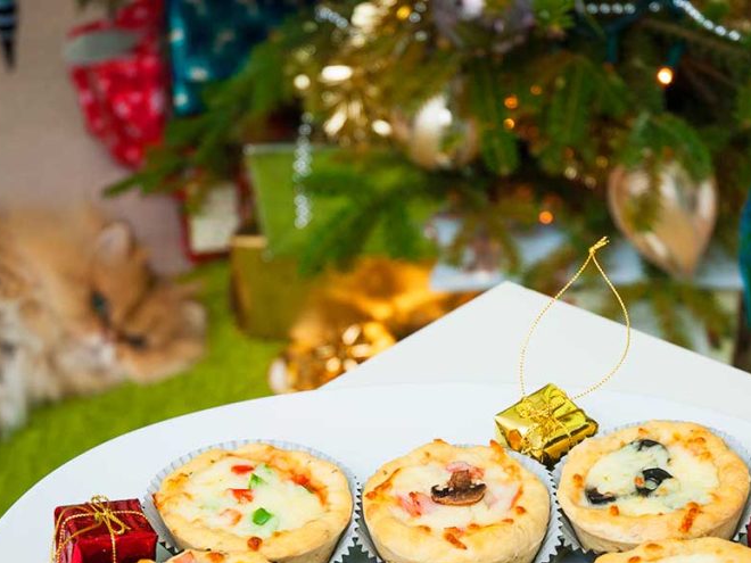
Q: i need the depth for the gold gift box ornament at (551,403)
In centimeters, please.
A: 76 centimetres.
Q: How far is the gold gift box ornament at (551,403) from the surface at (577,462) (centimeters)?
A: 4 centimetres.
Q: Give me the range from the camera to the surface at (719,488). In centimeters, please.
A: 70 centimetres.
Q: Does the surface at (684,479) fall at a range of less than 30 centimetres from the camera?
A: No.
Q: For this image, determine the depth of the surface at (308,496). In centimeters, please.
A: 70 centimetres.
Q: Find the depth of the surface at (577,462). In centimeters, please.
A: 72 centimetres.
